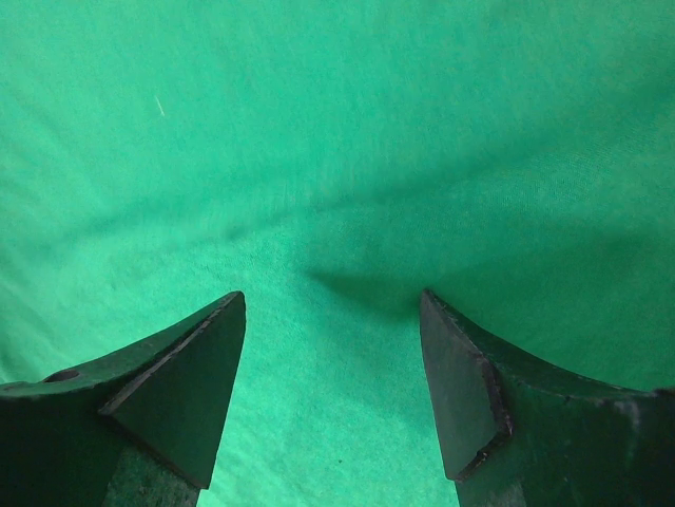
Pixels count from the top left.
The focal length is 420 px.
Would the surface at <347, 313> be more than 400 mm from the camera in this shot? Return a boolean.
false

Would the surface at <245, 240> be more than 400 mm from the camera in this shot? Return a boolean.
false

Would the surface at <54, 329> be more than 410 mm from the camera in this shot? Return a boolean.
false

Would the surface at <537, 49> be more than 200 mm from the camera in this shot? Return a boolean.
false

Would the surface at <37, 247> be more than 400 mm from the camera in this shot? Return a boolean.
false

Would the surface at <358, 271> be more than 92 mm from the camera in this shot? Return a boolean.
true

